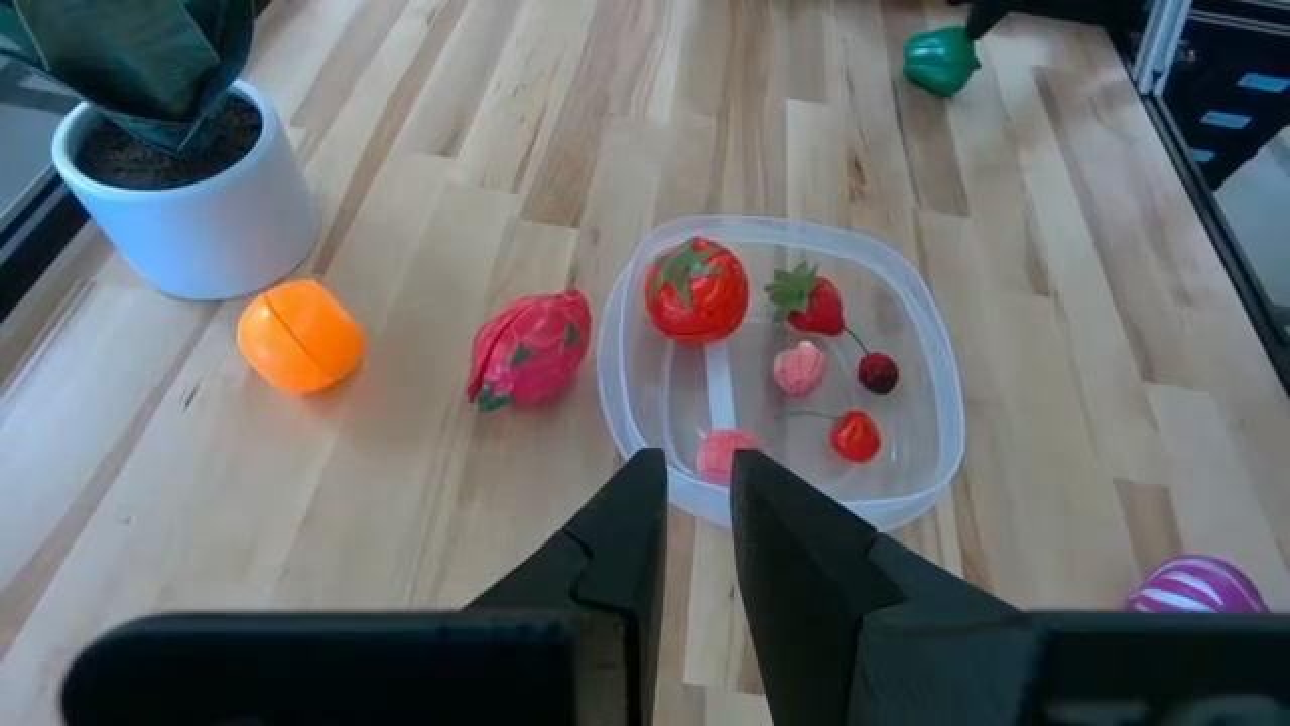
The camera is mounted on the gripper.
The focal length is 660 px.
<question>Moving the orange at (303, 345) away from the photo's centre by pushing: which side is the pusher on, right or left?</question>
<answer>right</answer>
<question>To slide the tomato at (696, 281) away from the orange at (303, 345), which way do I push it, left or right, from the camera's view?</question>
<answer>right</answer>
